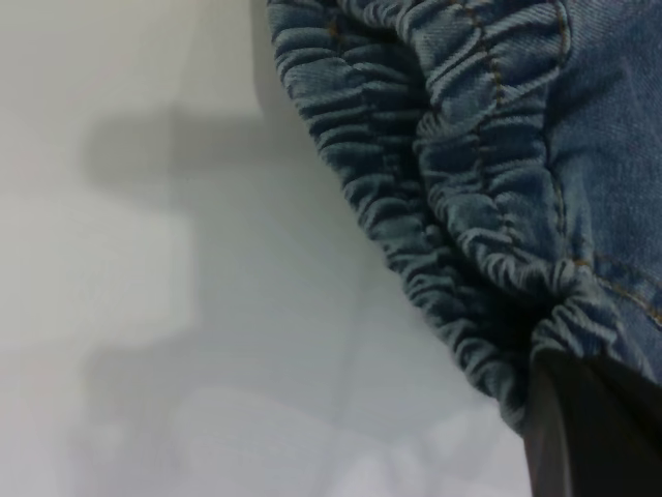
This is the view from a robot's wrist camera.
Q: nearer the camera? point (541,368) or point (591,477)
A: point (591,477)
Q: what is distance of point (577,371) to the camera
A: 0.112 m
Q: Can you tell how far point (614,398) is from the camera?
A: 0.103 m
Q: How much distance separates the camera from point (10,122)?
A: 0.205 m
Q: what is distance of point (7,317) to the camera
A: 0.211 m
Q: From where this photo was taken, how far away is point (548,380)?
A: 0.110 m
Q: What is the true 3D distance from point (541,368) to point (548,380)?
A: 0.006 m
